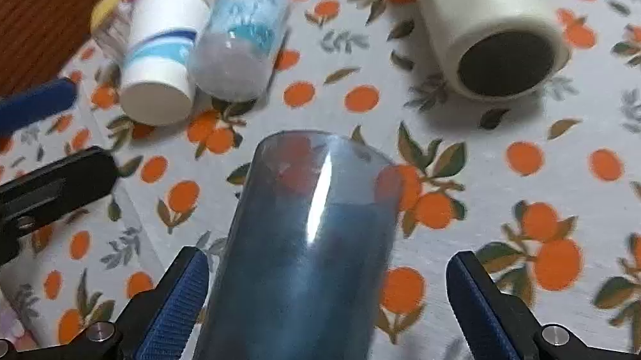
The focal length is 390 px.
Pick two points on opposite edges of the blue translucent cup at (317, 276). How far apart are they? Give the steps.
True span ~ 5.7 cm
Edges: (225, 252), (379, 292)
Apparent span = sqrt((379 - 225)**2 + (292 - 252)**2) = 159 px
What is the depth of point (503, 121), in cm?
20.4
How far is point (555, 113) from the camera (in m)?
0.198
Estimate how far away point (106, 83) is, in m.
0.318
